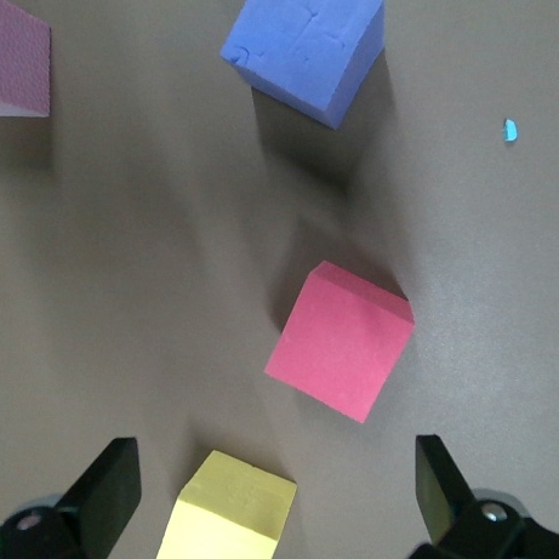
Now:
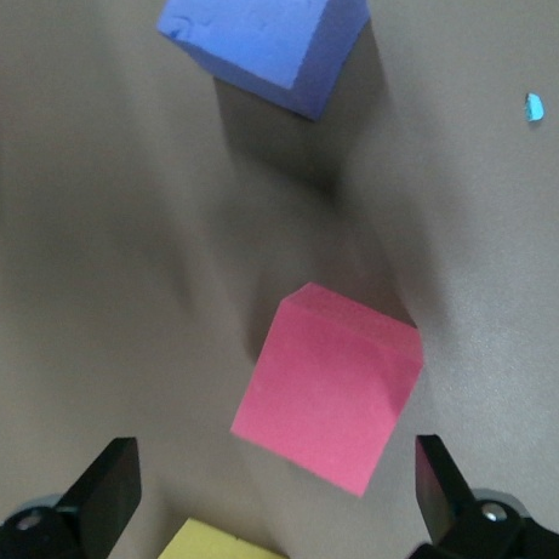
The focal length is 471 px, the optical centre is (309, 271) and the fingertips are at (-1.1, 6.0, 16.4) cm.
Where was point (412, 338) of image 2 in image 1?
[405, 308]
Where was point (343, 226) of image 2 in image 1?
[353, 216]
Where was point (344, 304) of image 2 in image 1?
[354, 278]
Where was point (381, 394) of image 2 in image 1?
[381, 347]
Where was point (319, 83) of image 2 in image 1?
[343, 102]
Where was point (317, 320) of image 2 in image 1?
[335, 289]
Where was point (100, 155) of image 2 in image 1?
[149, 146]
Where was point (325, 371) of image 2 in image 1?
[340, 328]
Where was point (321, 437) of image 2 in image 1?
[335, 377]
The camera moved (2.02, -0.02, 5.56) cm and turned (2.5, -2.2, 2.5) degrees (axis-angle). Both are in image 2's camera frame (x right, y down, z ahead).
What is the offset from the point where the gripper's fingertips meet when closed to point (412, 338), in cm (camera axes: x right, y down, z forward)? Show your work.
Match in image 1: (405, 308)
Lens distortion: small
Without the rotation = (405, 308) rotated by (-2.5, 2.2, -2.5) degrees = (426, 324)
Shift in x = 426 - 412 = 14 px
Pixels from centre = 426 - 309 = 117 px
Depth = (focal length * move right - pixels from centre * move ahead) / shift = (471 * 2.02 - 117 * 5.56) / 14 = (951.42 - 650.52) / 14 = 300.9 / 14 = 21.5 cm
Right of the camera = (x - centre x) * depth / focal length = (412 - 309) * 21.5 / 471 = 4.7 cm
Down from the camera = (y - centre y) * depth / focal length = (338 - 271) * 21.5 / 471 = 3.1 cm
From the fingertips = (right, down, depth) - fingertips = (4.7, 3.1, 21.5) - (-1.1, 6.0, 16.4) = (5.8, -2.9, 5.1) cm
Is that point where the fingertips would close? no
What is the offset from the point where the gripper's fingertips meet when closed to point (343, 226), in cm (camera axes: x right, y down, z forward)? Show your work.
Match in image 1: (353, 216)
Lens distortion: small
Without the rotation = (353, 216) rotated by (-2.5, 2.2, -2.5) degrees = (369, 234)
Shift in x = 369 - 343 = 26 px
Pixels from centre = 369 - 309 = 60 px
Depth = (focal length * move right - pixels from centre * move ahead) / shift = (471 * 2.02 - 60 * 5.56) / 26 = (951.42 - 333.6) / 26 = 617.82 / 26 = 23.8 cm
Right of the camera = (x - centre x) * depth / focal length = (343 - 309) * 23.8 / 471 = 1.7 cm
Down from the camera = (y - centre y) * depth / focal length = (226 - 271) * 23.8 / 471 = -2.3 cm
From the fingertips = (right, down, depth) - fingertips = (1.7, -2.3, 23.8) - (-1.1, 6.0, 16.4) = (2.8, -8.3, 7.4) cm
Is that point where the fingertips would close? no
